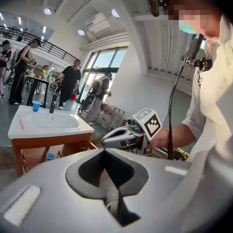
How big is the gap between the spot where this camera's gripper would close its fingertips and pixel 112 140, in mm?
92

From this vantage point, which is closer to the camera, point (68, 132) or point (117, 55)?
point (68, 132)

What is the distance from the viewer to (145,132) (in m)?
0.187

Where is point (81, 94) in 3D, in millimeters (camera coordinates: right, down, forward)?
(-2326, -1466, 4076)

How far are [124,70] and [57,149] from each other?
11.085 ft

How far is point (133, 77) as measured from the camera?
8.307ft

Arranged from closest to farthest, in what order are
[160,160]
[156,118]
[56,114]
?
[160,160] < [156,118] < [56,114]

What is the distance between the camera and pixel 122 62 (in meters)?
2.742

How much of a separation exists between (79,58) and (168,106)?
693.9 centimetres

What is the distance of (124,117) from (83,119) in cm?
148.9

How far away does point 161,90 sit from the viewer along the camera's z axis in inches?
83.74

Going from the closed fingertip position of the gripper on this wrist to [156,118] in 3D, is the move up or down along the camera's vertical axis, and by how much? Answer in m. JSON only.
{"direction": "up", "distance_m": 0.046}

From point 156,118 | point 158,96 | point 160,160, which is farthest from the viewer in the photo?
point 158,96

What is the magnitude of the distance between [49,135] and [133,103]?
253.3 cm

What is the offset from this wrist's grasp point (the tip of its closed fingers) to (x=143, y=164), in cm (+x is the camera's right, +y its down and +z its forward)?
(4.0, -0.2, -4.8)

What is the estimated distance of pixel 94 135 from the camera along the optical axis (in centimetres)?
149.0

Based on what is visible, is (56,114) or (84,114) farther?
(84,114)

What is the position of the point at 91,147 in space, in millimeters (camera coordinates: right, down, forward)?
(-217, 280, 550)

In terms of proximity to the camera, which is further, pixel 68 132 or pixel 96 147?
pixel 96 147

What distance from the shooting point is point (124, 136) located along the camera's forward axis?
0.210 metres

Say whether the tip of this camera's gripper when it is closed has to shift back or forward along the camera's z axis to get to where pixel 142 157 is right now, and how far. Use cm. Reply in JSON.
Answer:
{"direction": "back", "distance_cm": 3.4}

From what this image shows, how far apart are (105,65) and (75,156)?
185.91 inches

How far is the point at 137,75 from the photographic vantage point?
2466 mm

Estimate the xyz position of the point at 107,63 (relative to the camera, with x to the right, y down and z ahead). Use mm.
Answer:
(-458, -3238, 3492)

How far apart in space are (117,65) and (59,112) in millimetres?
3780

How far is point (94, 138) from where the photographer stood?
143.6 cm

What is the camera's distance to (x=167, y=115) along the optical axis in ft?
6.785
